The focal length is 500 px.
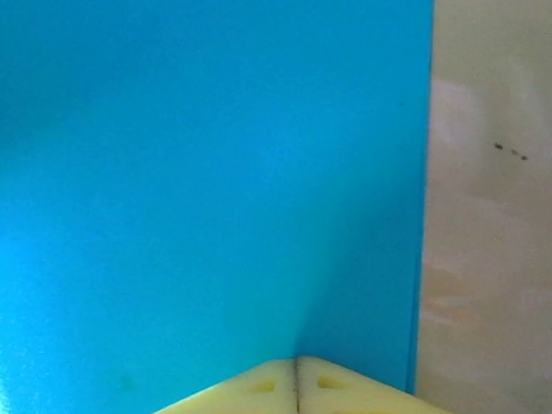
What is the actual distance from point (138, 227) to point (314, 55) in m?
0.051

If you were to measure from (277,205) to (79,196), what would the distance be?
1.92 inches

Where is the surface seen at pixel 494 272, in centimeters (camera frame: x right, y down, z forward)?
(3.2, 1.0, 7.2)

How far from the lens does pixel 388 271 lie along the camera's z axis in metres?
0.079

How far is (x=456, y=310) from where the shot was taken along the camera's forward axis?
76mm

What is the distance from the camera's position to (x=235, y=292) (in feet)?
0.306

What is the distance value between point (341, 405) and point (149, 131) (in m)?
0.057

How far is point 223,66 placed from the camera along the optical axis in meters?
0.080

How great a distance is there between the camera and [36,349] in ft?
0.451

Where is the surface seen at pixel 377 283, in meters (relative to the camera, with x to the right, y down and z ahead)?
(0.017, 0.012, 0.081)

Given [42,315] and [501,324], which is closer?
[501,324]

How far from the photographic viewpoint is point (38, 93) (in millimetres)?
104

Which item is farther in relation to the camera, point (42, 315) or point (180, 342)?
point (42, 315)

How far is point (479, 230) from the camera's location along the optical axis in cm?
7.1

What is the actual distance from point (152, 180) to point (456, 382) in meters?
0.064

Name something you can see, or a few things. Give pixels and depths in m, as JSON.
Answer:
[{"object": "tabletop", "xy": [551, 201], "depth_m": 0.065}]

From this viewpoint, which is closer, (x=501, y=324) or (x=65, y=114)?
(x=501, y=324)

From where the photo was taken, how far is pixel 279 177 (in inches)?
3.21
